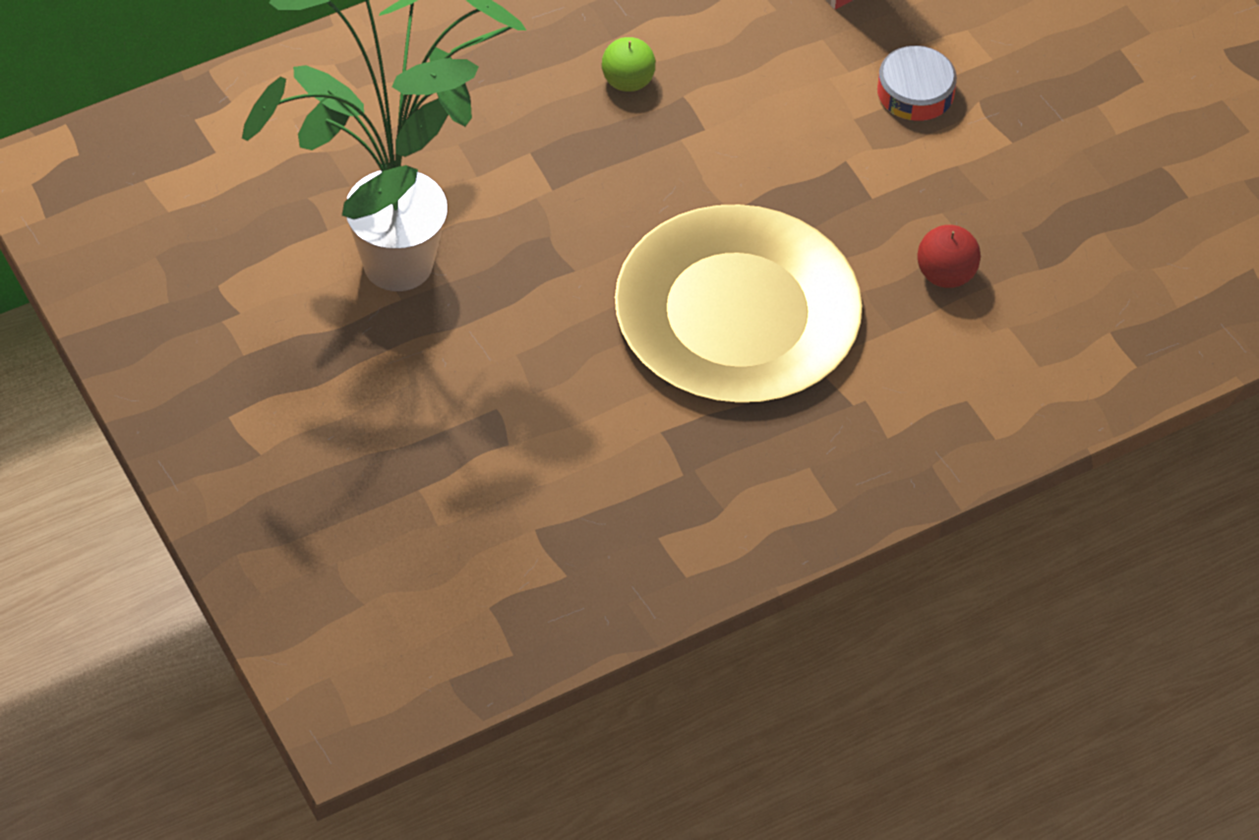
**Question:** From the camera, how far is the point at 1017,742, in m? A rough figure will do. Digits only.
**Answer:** 4.1

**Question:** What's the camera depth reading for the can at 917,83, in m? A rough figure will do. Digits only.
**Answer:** 3.8

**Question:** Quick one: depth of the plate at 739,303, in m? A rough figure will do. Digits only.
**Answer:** 3.6

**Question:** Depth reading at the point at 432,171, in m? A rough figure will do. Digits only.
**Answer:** 3.7

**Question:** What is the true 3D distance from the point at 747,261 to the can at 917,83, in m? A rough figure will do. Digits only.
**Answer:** 0.3

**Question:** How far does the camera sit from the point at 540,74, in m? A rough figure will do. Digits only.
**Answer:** 3.8

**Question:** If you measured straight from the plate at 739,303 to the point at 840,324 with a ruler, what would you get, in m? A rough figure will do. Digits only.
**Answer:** 0.1

